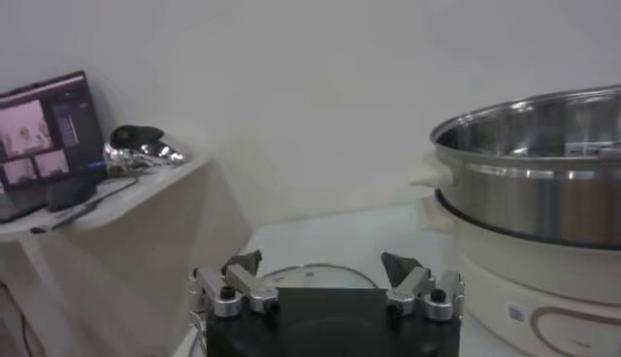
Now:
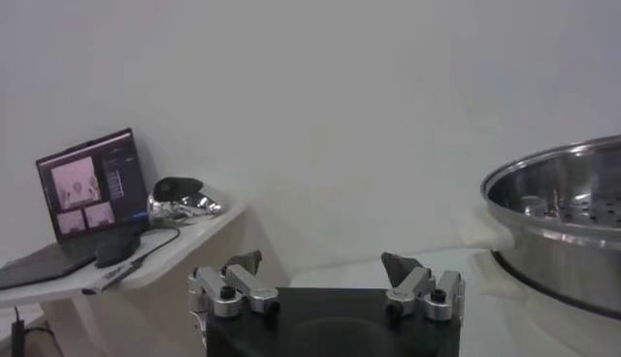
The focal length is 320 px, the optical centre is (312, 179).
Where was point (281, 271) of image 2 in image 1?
[243, 223]
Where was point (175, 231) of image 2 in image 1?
[133, 178]
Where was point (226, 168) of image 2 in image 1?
[189, 118]
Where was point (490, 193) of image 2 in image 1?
[439, 141]
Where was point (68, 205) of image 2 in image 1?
[14, 152]
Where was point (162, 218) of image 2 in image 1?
[121, 167]
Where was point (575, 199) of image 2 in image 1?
[515, 152]
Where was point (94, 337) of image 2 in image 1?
[50, 289]
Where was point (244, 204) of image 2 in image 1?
[206, 156]
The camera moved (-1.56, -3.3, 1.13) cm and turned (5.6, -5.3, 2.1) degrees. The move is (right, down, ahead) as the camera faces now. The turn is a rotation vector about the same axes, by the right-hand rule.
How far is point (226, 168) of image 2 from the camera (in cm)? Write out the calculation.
Match in image 1: (189, 118)
Lens distortion: small
With the camera's turn undone = (189, 118) rotated by (-5.6, 5.3, -2.1) degrees = (222, 155)
Disparity in y = 155 − 168 = -13 px
Pixels from centre = 155 − 179 = -24 px
Depth = (focal length × move down − pixels from centre × move ahead) ÷ disparity = (320 × (-3.3) − (-24) × 1.13) ÷ (-13) = (-1056 − (-27.12)) ÷ (-13) = -1028.88 ÷ (-13) = 79.1 cm
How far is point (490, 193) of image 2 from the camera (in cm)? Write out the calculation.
Match in image 1: (439, 141)
Lens distortion: small
With the camera's turn undone = (439, 141) rotated by (-5.6, 5.3, -2.1) degrees = (473, 166)
Disparity in y = 166 − 193 = -27 px
Pixels from centre = 166 − 179 = -13 px
Depth = (focal length × move down − pixels from centre × move ahead) ÷ disparity = (320 × (-3.3) − (-13) × 1.13) ÷ (-27) = (-1056 − (-14.69)) ÷ (-27) = -1041.31 ÷ (-27) = 38.6 cm
